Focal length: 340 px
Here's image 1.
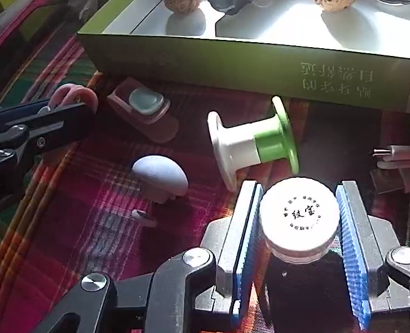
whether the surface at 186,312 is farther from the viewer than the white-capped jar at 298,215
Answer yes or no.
no

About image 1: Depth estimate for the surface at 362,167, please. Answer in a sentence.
The camera sees the surface at 362,167 at a depth of 13.5 centimetres.

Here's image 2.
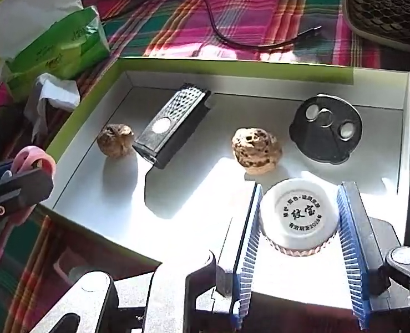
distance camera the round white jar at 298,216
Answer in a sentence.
The round white jar at 298,216 is at a depth of 10.6 centimetres.

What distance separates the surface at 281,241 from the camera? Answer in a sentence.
Looking through the camera, the surface at 281,241 is about 10.4 centimetres away.

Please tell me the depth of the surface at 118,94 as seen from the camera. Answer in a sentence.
The picture puts the surface at 118,94 at a depth of 29.5 centimetres.

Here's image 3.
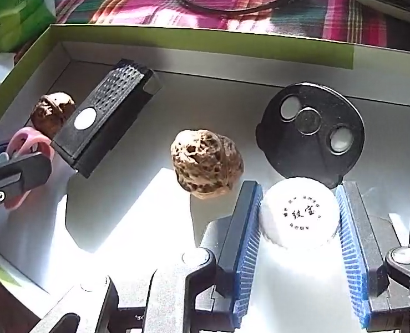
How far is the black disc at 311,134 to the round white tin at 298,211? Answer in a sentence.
Going straight from the black disc at 311,134 to the round white tin at 298,211 covers 3.6 centimetres.

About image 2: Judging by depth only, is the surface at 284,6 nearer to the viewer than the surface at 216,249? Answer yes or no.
no

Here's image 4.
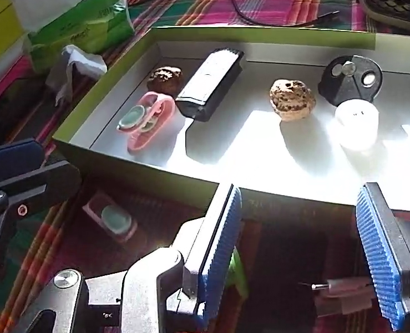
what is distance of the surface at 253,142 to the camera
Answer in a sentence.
The camera's distance to the surface at 253,142 comes out to 22.2 centimetres.

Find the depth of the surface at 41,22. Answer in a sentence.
Judging by eye, the surface at 41,22 is 35.3 centimetres from the camera.

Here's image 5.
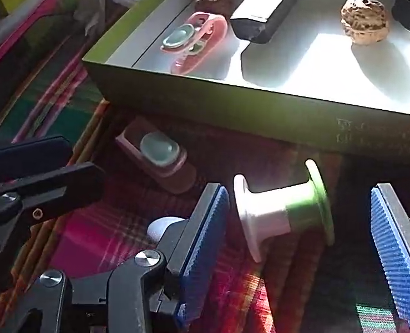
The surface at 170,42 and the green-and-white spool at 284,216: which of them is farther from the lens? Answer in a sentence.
From the camera's viewpoint, the farther of the surface at 170,42 and the green-and-white spool at 284,216 is the surface at 170,42.

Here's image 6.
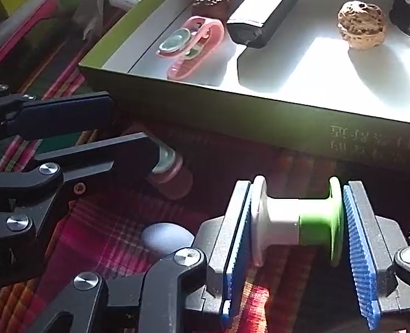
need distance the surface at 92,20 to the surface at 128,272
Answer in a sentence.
Going straight from the surface at 92,20 to the surface at 128,272 covers 22.5 centimetres.

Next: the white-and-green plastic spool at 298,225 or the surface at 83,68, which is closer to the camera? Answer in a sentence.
Comparing how far the white-and-green plastic spool at 298,225 and the surface at 83,68 are from the camera, the nearer is the white-and-green plastic spool at 298,225.

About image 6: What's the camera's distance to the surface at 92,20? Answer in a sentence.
The distance between the lens and the surface at 92,20 is 27.8 centimetres.

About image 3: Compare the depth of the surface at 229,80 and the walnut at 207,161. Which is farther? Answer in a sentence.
Of the surface at 229,80 and the walnut at 207,161, the more remote from the camera is the surface at 229,80.

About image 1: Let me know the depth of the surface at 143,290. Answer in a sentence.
Judging by eye, the surface at 143,290 is 8.1 centimetres from the camera.

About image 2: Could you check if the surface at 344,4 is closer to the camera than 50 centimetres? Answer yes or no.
yes

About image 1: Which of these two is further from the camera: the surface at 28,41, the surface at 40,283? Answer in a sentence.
Out of the surface at 28,41 and the surface at 40,283, the one further from the camera is the surface at 28,41.

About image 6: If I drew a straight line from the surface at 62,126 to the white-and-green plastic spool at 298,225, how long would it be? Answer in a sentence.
Taking depth into account, the surface at 62,126 and the white-and-green plastic spool at 298,225 are 12.0 centimetres apart.

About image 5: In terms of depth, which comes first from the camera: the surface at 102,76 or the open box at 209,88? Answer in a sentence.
Checking the surface at 102,76 against the open box at 209,88, the one with less depth is the open box at 209,88.

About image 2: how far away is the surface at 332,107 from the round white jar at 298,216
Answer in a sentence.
Between the round white jar at 298,216 and the surface at 332,107, the distance is 11.1 centimetres.

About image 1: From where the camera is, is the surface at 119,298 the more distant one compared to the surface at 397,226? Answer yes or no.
no

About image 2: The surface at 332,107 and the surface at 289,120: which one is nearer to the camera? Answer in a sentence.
Of the surface at 332,107 and the surface at 289,120, the one in front from the camera's view is the surface at 332,107.

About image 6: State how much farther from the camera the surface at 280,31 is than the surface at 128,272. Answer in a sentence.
From the camera, the surface at 280,31 is more distant than the surface at 128,272 by 5.4 centimetres.

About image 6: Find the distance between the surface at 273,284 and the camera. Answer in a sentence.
The surface at 273,284 sits 12.8 centimetres from the camera.

